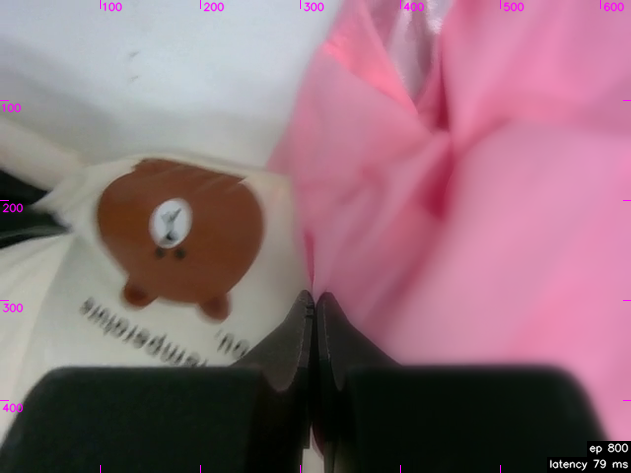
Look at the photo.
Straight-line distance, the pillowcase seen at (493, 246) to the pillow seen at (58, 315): 24 cm.
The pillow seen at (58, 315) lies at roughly 23 cm from the camera.
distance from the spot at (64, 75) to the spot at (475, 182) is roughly 30 cm
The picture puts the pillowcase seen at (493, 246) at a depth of 18 cm.
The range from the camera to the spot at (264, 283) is 20 cm.
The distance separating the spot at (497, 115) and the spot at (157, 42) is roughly 23 cm.
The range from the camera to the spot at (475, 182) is 19 cm.
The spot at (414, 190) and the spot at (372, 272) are 5 cm apart.
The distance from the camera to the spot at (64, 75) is 29 cm.
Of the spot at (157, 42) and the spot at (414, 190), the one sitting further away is the spot at (157, 42).
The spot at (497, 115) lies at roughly 20 cm from the camera.
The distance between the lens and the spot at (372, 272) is 19 cm.
